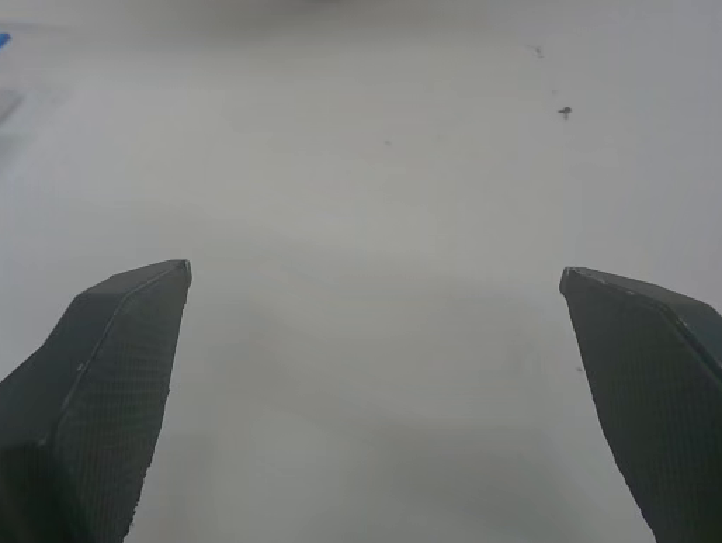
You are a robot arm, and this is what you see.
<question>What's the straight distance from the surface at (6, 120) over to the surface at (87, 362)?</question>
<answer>19.4 centimeters</answer>
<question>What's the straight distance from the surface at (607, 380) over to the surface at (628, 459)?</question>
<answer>1.2 centimeters</answer>
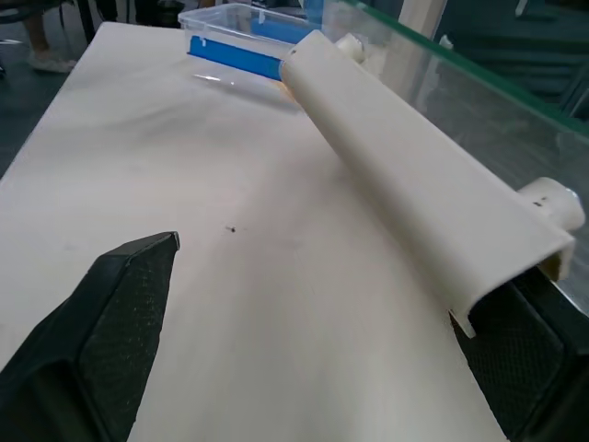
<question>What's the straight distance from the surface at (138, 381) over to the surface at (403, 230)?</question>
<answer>7.0 centimeters</answer>
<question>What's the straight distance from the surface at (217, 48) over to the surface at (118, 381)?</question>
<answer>38.7 centimeters</answer>
